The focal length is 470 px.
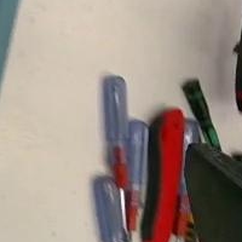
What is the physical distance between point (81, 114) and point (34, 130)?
5.1 cm

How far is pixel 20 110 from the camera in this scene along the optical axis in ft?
1.241

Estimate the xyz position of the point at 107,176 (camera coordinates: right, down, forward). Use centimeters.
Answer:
(-1.3, 5.0, 43.4)

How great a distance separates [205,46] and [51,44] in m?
0.207

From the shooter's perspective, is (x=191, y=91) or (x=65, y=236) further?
(x=191, y=91)

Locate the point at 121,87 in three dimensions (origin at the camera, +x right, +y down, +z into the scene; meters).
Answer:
(0.000, -0.031, 0.436)

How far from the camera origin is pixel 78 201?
16.48 inches

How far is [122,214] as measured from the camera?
1.440 feet

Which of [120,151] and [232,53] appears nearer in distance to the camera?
[120,151]

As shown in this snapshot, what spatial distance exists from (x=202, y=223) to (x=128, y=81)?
32.9 cm

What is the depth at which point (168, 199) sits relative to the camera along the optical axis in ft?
1.546

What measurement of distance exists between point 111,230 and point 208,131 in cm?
16.7

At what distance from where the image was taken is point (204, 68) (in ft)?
1.762

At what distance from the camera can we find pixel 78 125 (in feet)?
1.372

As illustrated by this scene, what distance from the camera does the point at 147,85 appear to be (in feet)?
1.563

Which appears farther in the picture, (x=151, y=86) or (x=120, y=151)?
(x=151, y=86)

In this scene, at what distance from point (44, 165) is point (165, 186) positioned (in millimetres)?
132

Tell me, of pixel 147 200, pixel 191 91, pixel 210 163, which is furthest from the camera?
pixel 191 91

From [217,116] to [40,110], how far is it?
0.237 meters

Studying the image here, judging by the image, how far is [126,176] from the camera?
1.440ft

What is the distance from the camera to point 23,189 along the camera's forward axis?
38.1cm

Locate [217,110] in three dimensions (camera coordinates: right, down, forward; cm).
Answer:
(10.7, -1.2, 55.2)

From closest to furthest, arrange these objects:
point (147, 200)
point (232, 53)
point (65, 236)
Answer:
point (65, 236) → point (147, 200) → point (232, 53)
